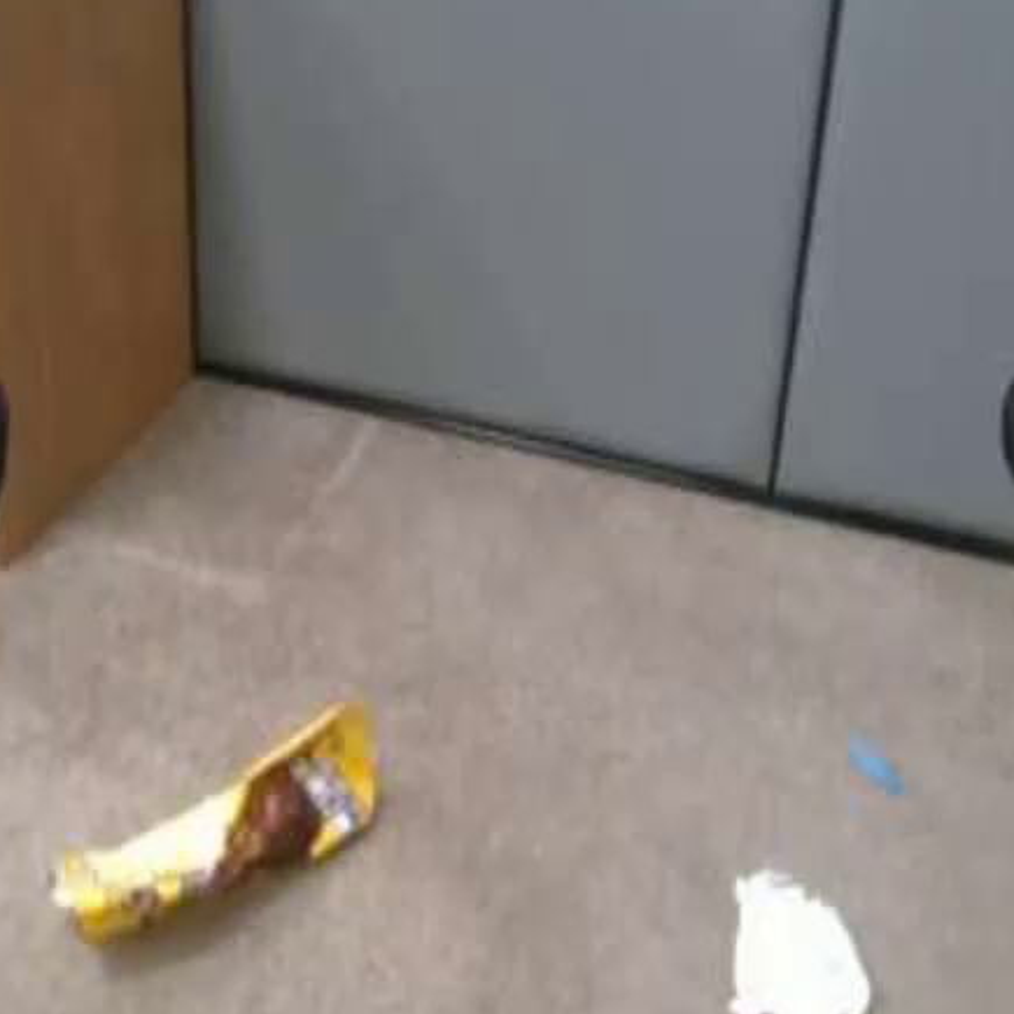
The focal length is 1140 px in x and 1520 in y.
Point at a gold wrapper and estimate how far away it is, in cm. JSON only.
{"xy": [304, 803], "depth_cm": 66.1}
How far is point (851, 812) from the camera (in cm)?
70.4
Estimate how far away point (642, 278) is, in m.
0.973
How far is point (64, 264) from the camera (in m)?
0.923
